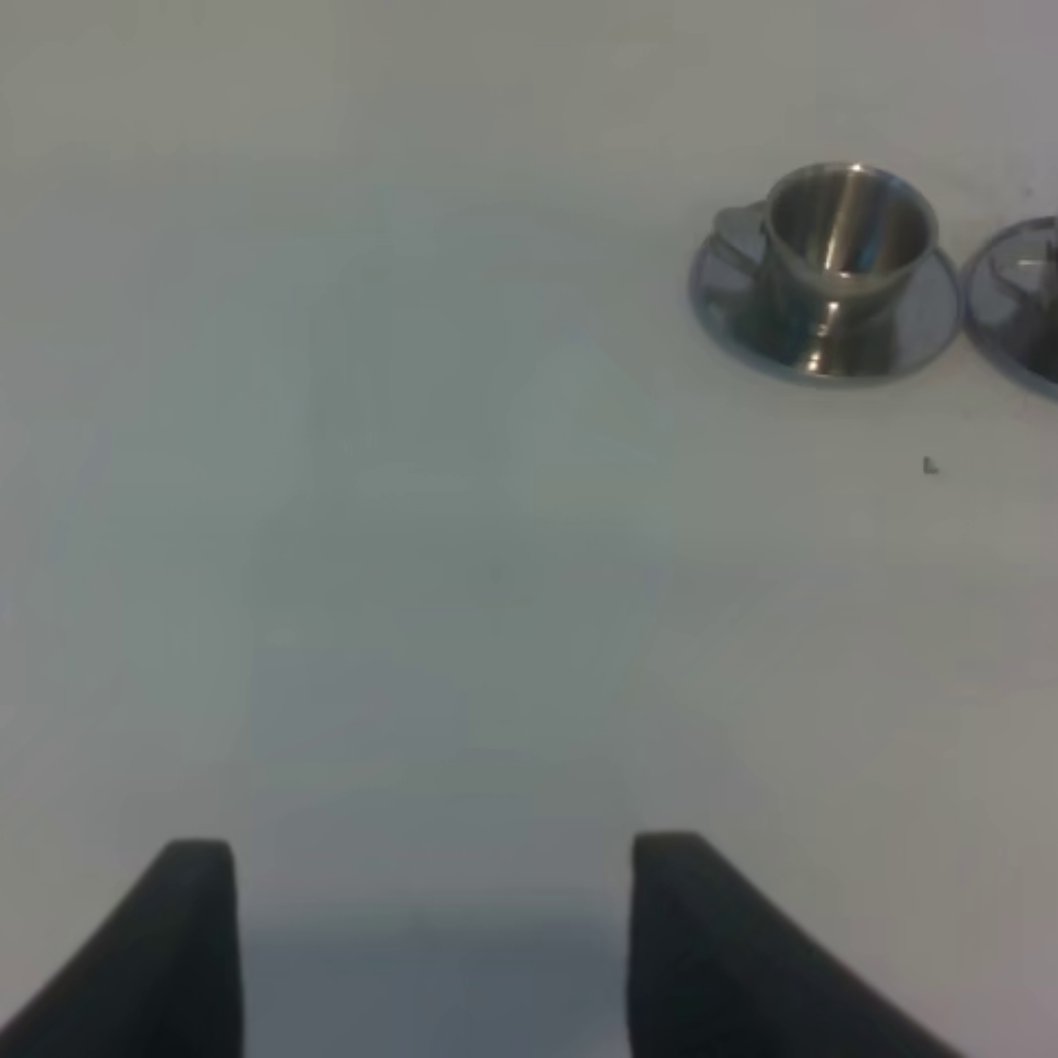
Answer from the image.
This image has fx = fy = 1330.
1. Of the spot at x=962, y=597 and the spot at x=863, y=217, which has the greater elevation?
spot at x=863, y=217
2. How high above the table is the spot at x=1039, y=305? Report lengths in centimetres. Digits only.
1.9
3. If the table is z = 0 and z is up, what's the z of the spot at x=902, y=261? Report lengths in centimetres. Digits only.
2.6
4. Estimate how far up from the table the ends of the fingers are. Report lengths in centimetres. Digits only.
17.0
